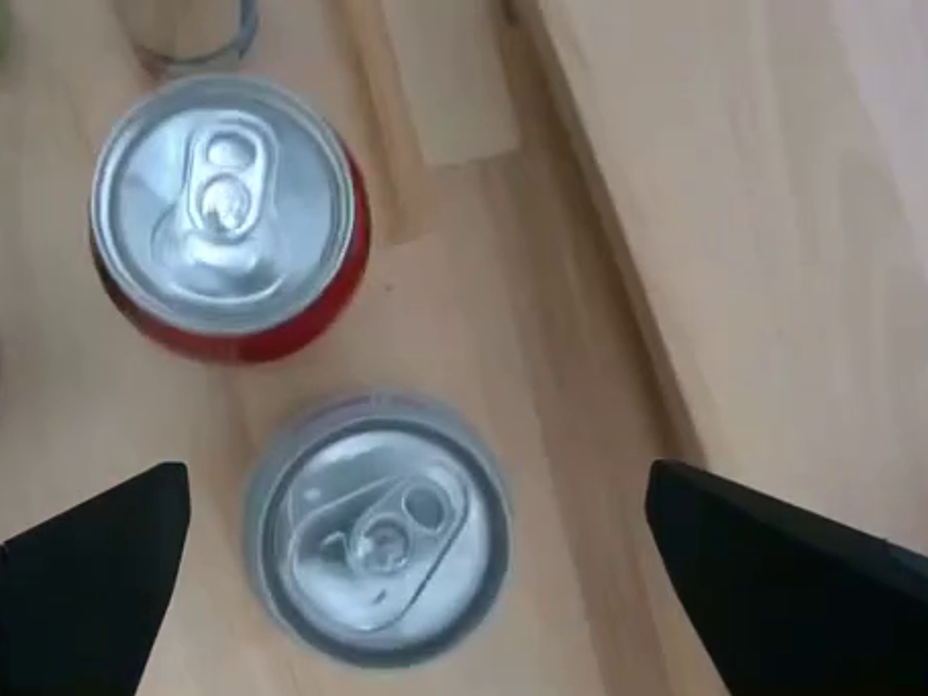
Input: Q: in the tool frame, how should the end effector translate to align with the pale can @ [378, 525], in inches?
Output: left by 0.3 inches / down by 1.0 inches
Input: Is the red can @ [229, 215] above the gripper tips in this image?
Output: yes
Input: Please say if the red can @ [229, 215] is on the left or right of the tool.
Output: left
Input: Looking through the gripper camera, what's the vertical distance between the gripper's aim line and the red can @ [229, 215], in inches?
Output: up by 1.5 inches
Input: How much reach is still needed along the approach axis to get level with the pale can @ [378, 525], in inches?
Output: 1.1 inches
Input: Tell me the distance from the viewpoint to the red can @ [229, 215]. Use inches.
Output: 5.1 inches
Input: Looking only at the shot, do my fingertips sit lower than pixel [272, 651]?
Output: no
